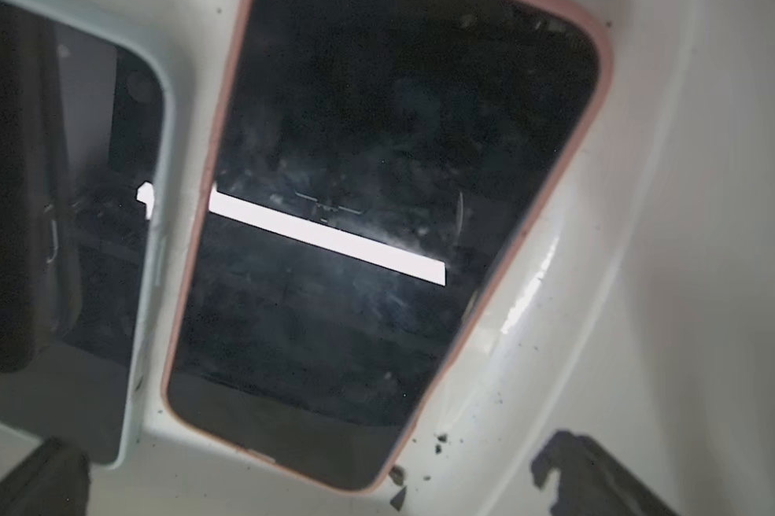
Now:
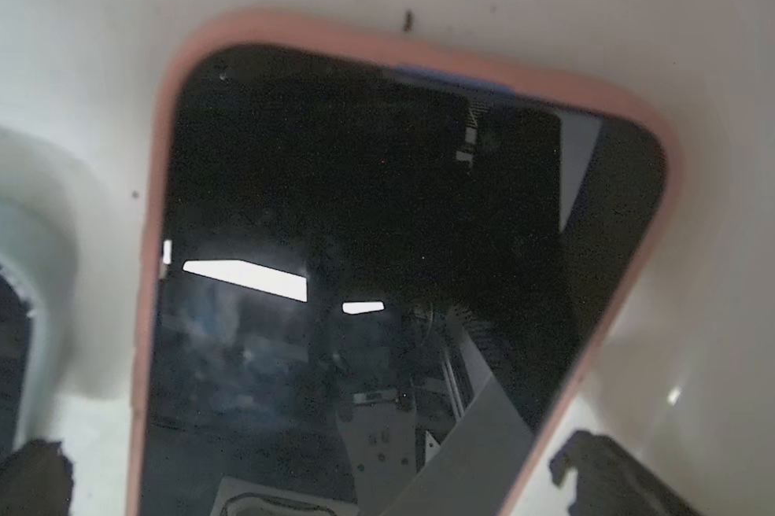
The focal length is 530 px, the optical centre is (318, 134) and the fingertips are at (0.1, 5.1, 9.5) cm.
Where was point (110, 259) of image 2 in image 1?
[205, 63]
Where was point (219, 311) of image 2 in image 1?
[268, 123]
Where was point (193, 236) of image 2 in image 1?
[259, 61]
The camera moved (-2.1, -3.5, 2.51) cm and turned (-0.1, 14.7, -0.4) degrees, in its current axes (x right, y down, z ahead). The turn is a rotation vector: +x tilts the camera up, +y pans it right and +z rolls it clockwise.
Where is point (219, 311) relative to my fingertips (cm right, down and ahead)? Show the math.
In image 1: (268, 123)
Lens distortion: small
Without the rotation = (268, 123) rotated by (0.1, -14.7, 0.4) degrees = (124, 121)
Parallax in y = 121 - 311 = -190 px
Pixels from centre = 121 - 134 = -13 px
Depth = (focal length · move down - pixels from centre · move ahead) / parallax = (530 · (-3.5) - (-13) · 2.51) / (-190) = (-1855 - (-32.63)) / (-190) = -1822.37 / (-190) = 9.6 cm
Right of the camera ≈ -1.8 cm
Down from the camera ≈ 3.0 cm
From the fingertips = (right, down, depth) - fingertips = (-1.8, 3.0, 9.6) - (0.1, 5.1, 9.5) = (-1.9, -2.1, 0.1) cm
Would closing now pinch that exact spot? maybe
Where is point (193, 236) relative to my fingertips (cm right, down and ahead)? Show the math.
In image 1: (259, 61)
Lens distortion: small
Without the rotation = (259, 61) rotated by (0.1, -14.7, 0.4) degrees = (115, 54)
Parallax in y = 54 - 236 = -182 px
Pixels from centre = 54 - 134 = -80 px
Depth = (focal length · move down - pixels from centre · move ahead) / parallax = (530 · (-3.5) - (-80) · 2.51) / (-182) = (-1855 - (-200.8)) / (-182) = -1654.2 / (-182) = 9.1 cm
Right of the camera ≈ -2.2 cm
Down from the camera ≈ 1.6 cm
From the fingertips = (right, down, depth) - fingertips = (-2.2, 1.6, 9.1) - (0.1, 5.1, 9.5) = (-2.3, -3.5, -0.4) cm
Would closing now pinch that exact spot? no
